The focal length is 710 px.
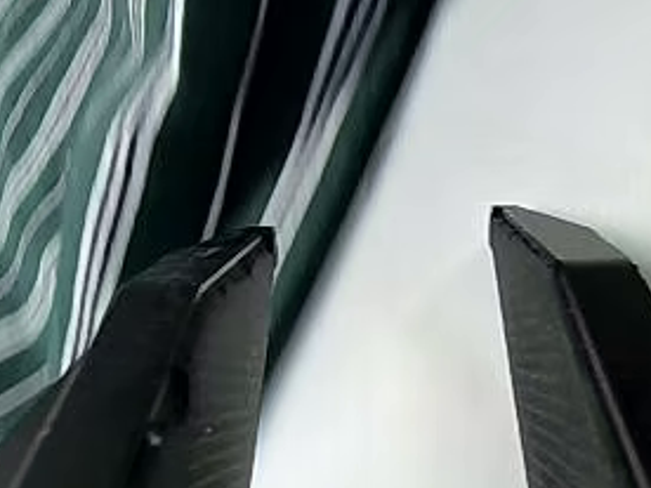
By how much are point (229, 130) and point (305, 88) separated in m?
0.017

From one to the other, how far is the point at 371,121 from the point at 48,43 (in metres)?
0.143

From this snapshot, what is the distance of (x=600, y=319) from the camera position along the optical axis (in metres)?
0.066

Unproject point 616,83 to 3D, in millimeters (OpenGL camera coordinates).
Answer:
(40, 22, -97)

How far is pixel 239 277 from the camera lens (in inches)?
3.10

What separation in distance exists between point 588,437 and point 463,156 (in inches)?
2.45

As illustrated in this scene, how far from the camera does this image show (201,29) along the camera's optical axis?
0.421ft

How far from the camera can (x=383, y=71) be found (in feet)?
0.415

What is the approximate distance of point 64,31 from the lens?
8.58 inches

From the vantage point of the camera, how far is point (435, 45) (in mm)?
121

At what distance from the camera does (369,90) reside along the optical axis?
5.03 inches

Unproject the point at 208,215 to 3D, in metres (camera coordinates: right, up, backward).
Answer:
(-0.024, 0.006, -0.147)

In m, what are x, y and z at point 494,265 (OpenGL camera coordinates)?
(0.024, -0.003, -0.102)

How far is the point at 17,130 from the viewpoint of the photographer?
0.231 meters

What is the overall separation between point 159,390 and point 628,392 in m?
0.040

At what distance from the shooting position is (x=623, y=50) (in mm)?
96
